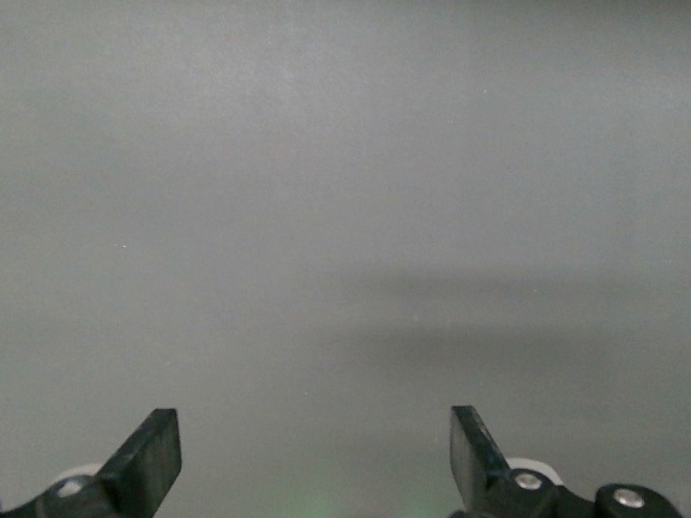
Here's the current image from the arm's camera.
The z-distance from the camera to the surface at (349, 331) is 61 cm.
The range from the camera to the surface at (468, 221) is 57 cm.
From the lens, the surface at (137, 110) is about 56 cm away.
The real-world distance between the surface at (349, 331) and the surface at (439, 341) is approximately 12 cm.
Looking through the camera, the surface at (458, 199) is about 57 cm away.
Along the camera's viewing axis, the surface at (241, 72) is 55 cm out.
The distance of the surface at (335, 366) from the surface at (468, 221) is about 26 cm.
